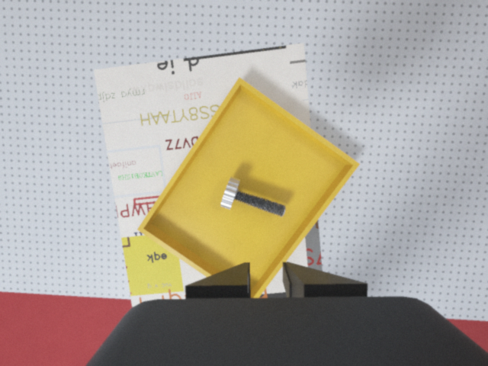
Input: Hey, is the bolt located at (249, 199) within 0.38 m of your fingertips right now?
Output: Yep
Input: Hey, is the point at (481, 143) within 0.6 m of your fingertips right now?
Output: Yep
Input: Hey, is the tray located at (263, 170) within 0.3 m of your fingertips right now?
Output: Yep
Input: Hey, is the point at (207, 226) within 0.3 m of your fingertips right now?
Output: Yep
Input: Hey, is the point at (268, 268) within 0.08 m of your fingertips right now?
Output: Nope
